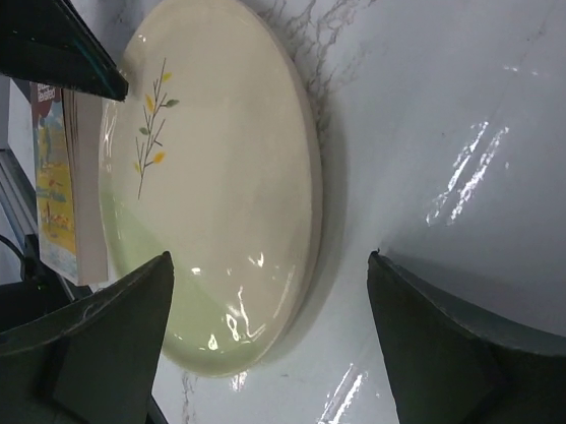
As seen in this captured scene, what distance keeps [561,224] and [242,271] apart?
0.139 m

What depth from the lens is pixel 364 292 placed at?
0.519ft

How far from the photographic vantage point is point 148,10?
0.850 ft

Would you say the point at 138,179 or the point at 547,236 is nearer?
the point at 547,236

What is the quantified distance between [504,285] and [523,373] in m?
0.072

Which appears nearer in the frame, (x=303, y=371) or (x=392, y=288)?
(x=392, y=288)

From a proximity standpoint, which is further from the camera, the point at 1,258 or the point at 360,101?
the point at 1,258

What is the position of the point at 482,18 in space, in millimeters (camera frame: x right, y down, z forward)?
(61, -59, 122)

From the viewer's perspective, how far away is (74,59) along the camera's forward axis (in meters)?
0.235

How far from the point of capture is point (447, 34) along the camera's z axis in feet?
0.422

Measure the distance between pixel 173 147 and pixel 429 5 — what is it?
16.5 centimetres

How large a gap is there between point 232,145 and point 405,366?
13.8cm

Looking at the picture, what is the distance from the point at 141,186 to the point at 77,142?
0.264ft

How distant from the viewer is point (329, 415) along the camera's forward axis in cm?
17.5

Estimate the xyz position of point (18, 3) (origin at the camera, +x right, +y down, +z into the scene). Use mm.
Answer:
(-147, -116, 216)

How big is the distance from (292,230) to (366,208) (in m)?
0.037

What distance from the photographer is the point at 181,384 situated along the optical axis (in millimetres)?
265

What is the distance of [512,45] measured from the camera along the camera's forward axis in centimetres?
11.6

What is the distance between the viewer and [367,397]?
16.1 cm

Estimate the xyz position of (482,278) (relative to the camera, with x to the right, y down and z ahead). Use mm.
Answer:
(63, 21, 127)

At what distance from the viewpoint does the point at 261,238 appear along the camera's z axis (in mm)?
195

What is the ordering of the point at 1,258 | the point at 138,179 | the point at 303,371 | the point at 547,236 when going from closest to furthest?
the point at 547,236 → the point at 303,371 → the point at 138,179 → the point at 1,258

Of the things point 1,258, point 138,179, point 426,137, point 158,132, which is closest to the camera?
point 426,137
